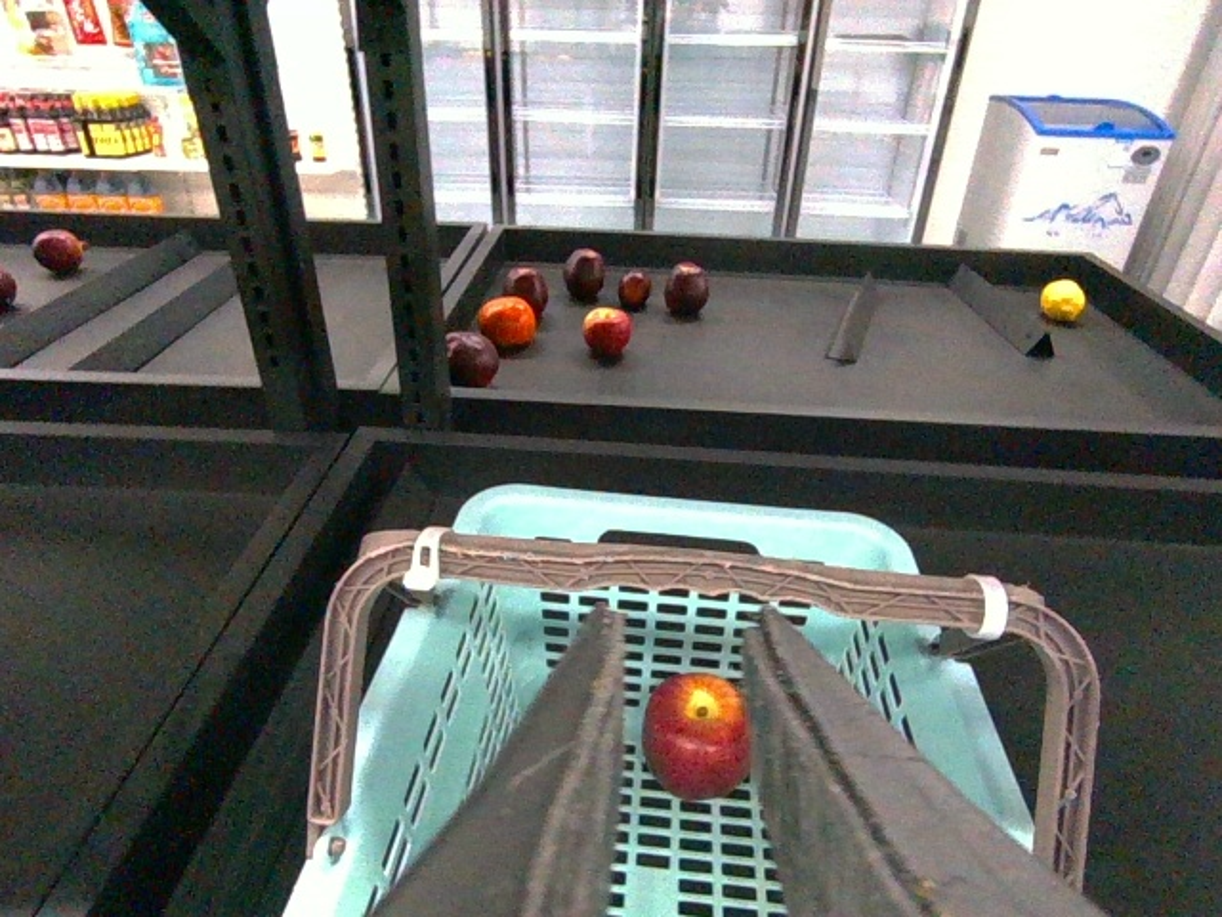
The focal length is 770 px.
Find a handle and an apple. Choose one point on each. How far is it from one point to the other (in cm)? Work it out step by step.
Handle: pixel (707, 566), depth ≈ 28.1 cm
Apple: pixel (697, 734), depth ≈ 44.5 cm
Gap across the image ≈ 12.0 cm
Depth gap = 44.5 - 28.1 = 16.4 cm
Distance = sqrt(gap across the image^2 + depth gap^2) = sqrt(12.0^2 + 16.4^2) = 20.3 cm
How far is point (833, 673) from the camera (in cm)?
8.2
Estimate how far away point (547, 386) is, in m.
1.073
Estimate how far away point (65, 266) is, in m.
1.427
